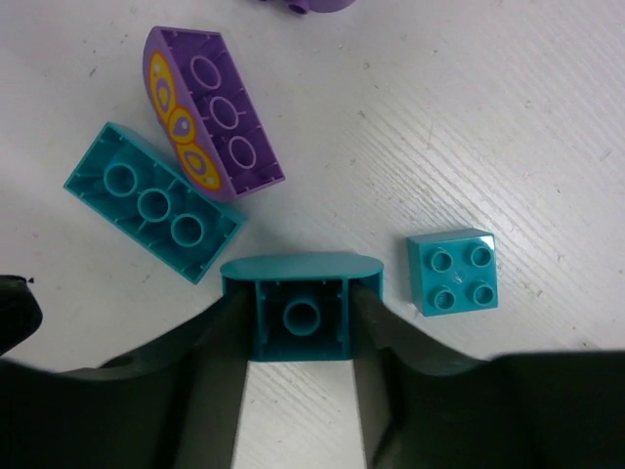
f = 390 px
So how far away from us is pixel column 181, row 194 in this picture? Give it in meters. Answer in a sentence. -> Measured from the camera, pixel column 181, row 194 is 0.152 meters away.
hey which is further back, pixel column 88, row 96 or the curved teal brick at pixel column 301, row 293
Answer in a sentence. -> In terms of distance to the camera, between pixel column 88, row 96 and the curved teal brick at pixel column 301, row 293 the larger belongs to pixel column 88, row 96.
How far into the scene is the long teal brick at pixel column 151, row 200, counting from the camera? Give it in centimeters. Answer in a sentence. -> The camera is separated from the long teal brick at pixel column 151, row 200 by 15.1 centimeters.
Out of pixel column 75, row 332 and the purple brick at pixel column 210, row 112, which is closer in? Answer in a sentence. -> Of pixel column 75, row 332 and the purple brick at pixel column 210, row 112, nearest the camera position is the purple brick at pixel column 210, row 112.
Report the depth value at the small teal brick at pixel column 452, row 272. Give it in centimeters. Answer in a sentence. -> The camera is separated from the small teal brick at pixel column 452, row 272 by 15.6 centimeters.
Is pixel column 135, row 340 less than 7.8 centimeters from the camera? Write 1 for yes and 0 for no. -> 0
